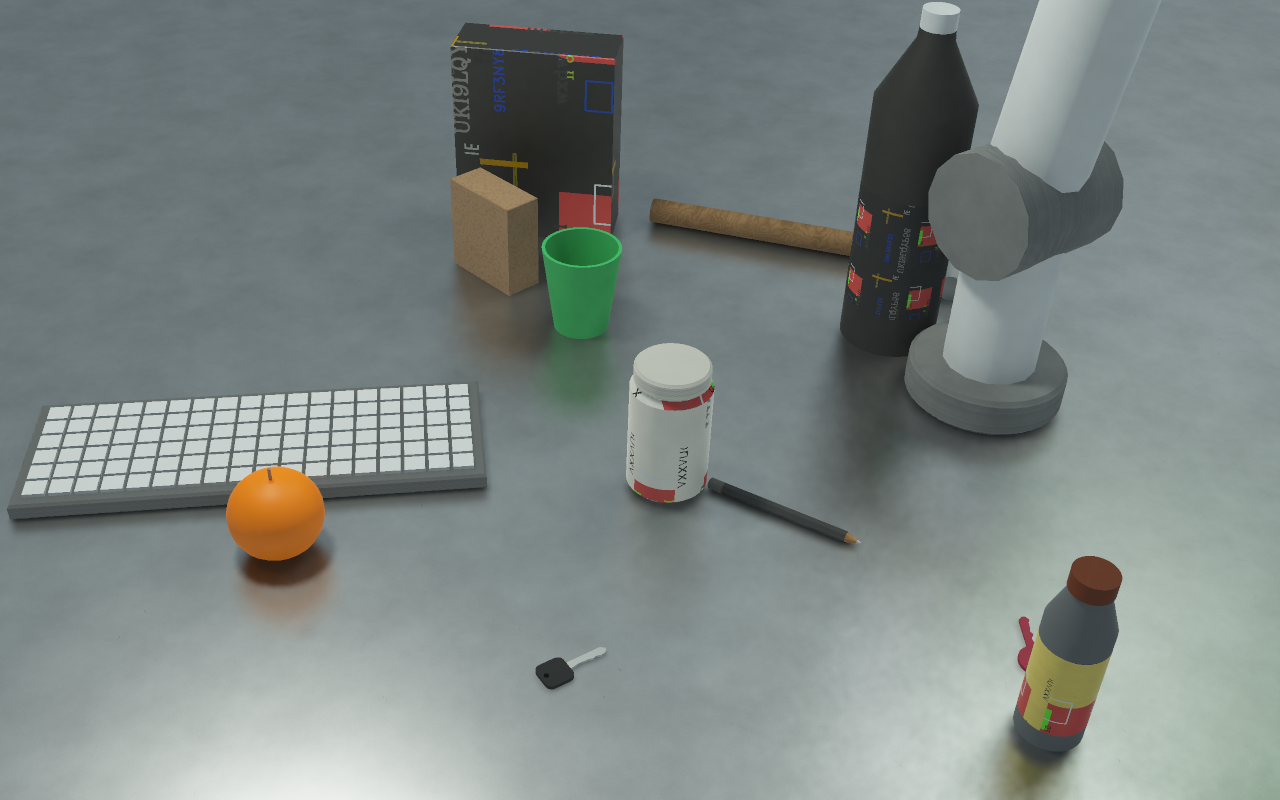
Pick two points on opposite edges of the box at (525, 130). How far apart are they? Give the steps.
Real size ≈ 16.5 cm
Endpoints: (454, 128), (620, 133)
Apparent size = √((620 − 454)² + (133 − 128)²) = 166 px
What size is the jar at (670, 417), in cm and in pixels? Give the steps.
Real size ≈ 12.4 cm
Endpoints: (667, 502), (673, 343)
Apparent size = √((673 − 667)² + (502 − 343)²) = 159 px
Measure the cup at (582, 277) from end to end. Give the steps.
Real size ≈ 10.3 cm
Endpoints: (582, 227), (582, 338)
Apparent size = 338 − 227 = 111 px
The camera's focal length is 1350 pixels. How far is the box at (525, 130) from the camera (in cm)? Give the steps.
Depth = focal length × real size ÷ apparent size = 1350 × 16.5 ÷ 166 = 134.2 cm
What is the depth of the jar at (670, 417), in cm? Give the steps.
Depth = focal length × real size ÷ apparent size = 1350 × 12.4 ÷ 159 = 105.3 cm
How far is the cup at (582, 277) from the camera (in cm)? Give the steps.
Depth = focal length × real size ÷ apparent size = 1350 × 10.3 ÷ 111 = 125.3 cm
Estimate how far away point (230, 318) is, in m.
1.253
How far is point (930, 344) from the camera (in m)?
1.196
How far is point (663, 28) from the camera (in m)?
1.879
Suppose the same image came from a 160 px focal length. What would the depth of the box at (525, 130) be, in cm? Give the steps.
Depth = focal length × real size ÷ apparent size = 160 × 16.5 ÷ 166 = 15.9 cm
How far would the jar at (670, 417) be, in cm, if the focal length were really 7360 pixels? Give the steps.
Depth = focal length × real size ÷ apparent size = 7360 × 12.4 ÷ 159 = 574.0 cm
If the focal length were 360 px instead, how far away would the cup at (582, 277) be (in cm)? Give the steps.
Depth = focal length × real size ÷ apparent size = 360 × 10.3 ÷ 111 = 33.4 cm
